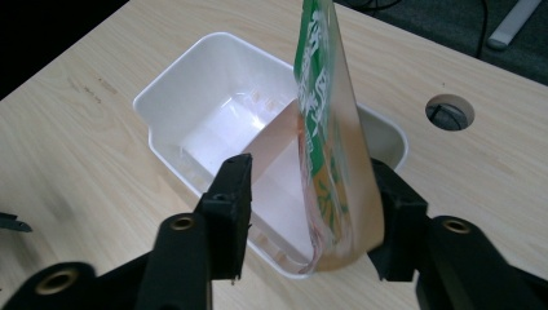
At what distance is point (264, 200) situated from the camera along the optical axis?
0.30 metres

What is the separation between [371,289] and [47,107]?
50.4 cm

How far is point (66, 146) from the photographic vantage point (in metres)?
0.39

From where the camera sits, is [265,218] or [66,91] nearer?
[265,218]

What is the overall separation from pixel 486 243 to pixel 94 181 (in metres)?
0.40

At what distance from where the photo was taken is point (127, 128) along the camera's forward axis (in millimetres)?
380

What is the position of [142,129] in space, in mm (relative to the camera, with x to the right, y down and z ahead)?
(-175, -33, 374)

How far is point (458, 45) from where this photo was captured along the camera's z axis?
1093 millimetres

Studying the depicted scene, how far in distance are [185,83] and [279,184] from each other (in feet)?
0.49

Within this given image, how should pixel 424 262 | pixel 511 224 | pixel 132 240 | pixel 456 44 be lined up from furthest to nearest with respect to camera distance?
pixel 456 44 → pixel 132 240 → pixel 511 224 → pixel 424 262

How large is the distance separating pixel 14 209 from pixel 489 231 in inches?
21.18

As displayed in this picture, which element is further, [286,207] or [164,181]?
[164,181]

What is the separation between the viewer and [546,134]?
282mm

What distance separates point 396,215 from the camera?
7.0 cm

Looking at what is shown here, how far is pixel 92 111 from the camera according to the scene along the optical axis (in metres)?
0.40

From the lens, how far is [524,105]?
0.980ft

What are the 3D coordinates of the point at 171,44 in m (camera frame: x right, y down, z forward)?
(-0.159, -0.172, 0.435)
